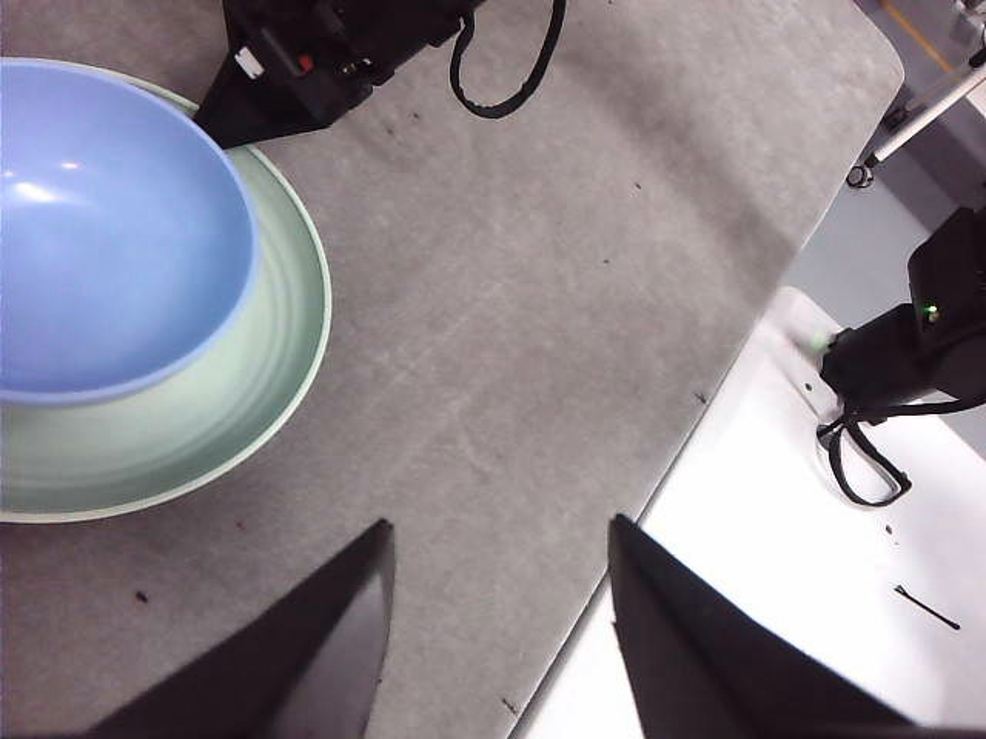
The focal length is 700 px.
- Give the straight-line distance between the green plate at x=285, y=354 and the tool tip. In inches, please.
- 8.7 inches
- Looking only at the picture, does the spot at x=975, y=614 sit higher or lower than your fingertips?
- Lower
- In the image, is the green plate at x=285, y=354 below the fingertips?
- No
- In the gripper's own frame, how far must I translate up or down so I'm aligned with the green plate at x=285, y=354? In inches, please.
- Down by 1.3 inches
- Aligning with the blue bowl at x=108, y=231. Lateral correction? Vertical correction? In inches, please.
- Left by 6.4 inches, up by 0.9 inches
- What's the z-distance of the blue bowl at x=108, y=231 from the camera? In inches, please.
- 11.3 inches
